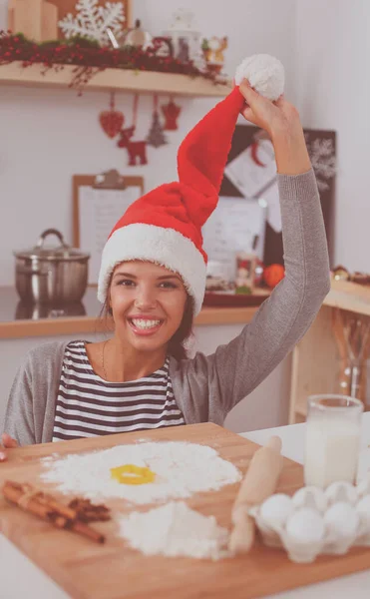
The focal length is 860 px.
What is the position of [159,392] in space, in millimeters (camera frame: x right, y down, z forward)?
(-44, 158, 1449)

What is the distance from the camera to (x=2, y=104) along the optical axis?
3020 millimetres

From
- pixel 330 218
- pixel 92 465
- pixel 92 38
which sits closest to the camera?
pixel 92 465

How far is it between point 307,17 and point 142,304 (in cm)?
240

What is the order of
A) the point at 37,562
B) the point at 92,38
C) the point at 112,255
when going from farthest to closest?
the point at 92,38, the point at 112,255, the point at 37,562

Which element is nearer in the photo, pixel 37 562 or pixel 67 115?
pixel 37 562

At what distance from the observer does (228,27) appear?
333 centimetres

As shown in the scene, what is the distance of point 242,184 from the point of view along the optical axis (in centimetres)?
333

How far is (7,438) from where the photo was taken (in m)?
1.14

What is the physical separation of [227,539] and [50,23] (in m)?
2.43

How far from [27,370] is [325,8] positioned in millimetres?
2386

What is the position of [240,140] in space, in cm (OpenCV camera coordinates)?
(22, -61, 331)

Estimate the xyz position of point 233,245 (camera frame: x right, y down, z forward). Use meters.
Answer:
(0.19, -0.21, 3.35)

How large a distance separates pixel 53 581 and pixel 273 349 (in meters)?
0.68

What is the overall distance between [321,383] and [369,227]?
2.14ft

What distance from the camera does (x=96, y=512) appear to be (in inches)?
35.5

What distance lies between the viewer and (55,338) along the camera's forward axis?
8.37 feet

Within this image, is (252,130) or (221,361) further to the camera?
(252,130)

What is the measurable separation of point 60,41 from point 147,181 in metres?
0.70

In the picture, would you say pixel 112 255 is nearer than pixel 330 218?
Yes

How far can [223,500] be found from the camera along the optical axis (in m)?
0.96

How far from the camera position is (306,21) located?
3418mm

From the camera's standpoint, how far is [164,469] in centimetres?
104
